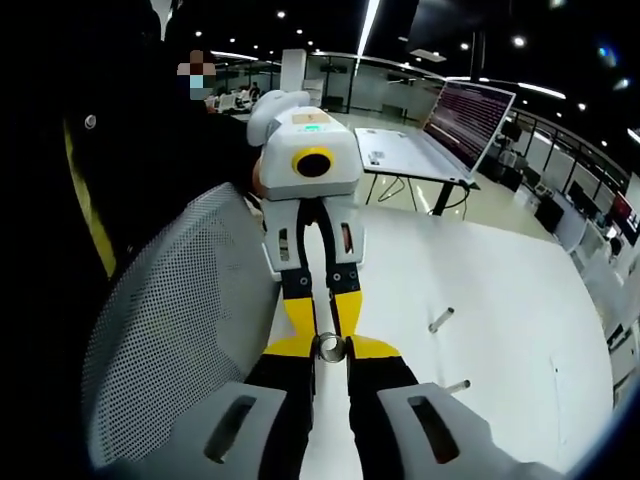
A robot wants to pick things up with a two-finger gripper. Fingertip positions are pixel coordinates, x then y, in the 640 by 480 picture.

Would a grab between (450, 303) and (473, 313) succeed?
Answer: No

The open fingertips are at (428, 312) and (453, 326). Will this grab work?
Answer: Yes

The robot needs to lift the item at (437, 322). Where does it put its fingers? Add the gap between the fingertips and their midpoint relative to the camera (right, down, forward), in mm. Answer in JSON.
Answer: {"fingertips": [[435, 309], [443, 333]], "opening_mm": 41, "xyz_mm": [164, 114, 267]}

